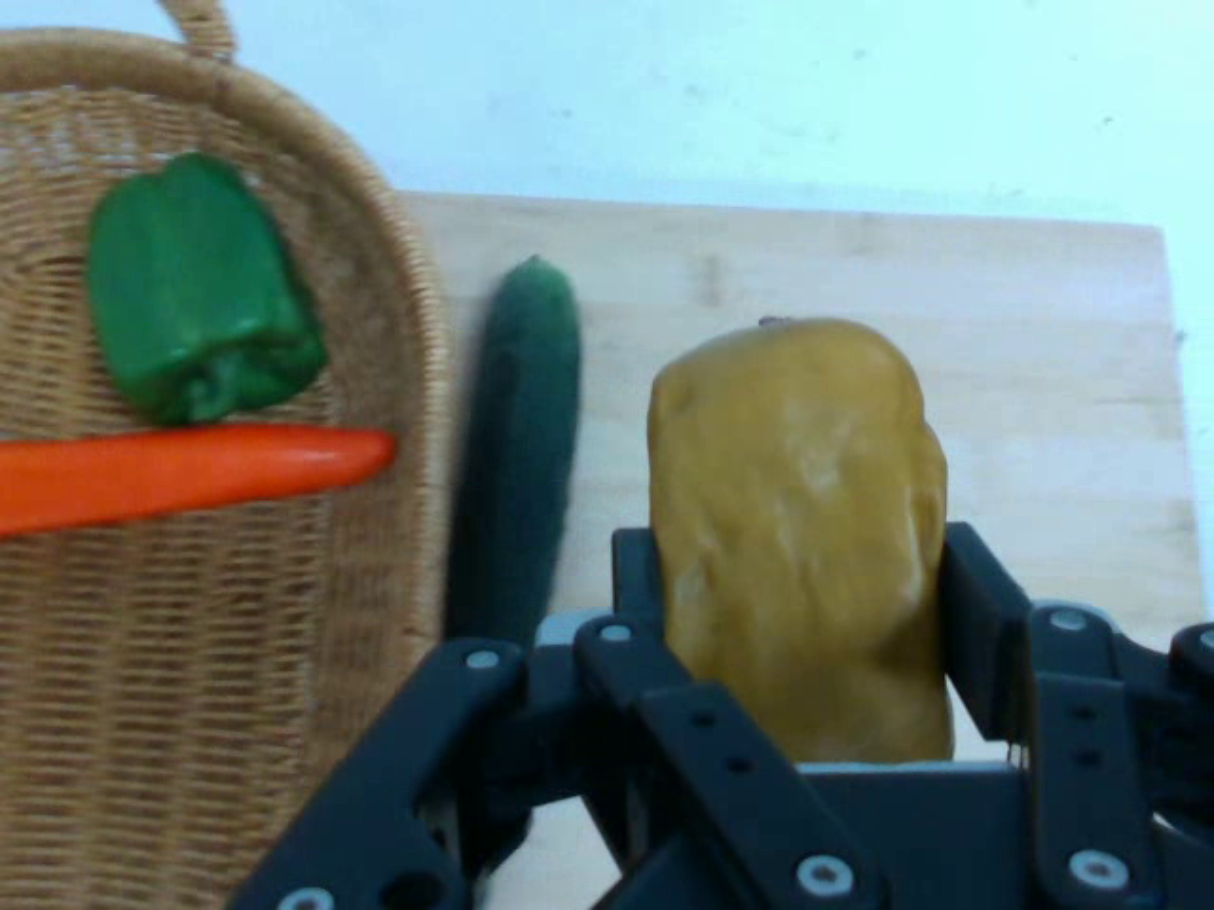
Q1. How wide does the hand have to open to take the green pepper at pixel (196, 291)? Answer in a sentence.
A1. The estimated width of the green pepper at pixel (196, 291) is 6.6 centimeters.

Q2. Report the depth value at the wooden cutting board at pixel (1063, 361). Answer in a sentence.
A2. From the viewpoint of this photo, the wooden cutting board at pixel (1063, 361) is 46.2 centimeters away.

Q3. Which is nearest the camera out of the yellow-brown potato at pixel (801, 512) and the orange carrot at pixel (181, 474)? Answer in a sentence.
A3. Between the orange carrot at pixel (181, 474) and the yellow-brown potato at pixel (801, 512), the nearer to the camera turns out to be the yellow-brown potato.

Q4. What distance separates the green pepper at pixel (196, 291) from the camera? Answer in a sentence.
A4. The green pepper at pixel (196, 291) is at a depth of 37.1 centimeters.

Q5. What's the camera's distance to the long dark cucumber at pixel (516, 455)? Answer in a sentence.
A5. The long dark cucumber at pixel (516, 455) has a depth from the camera of 40.0 centimeters.

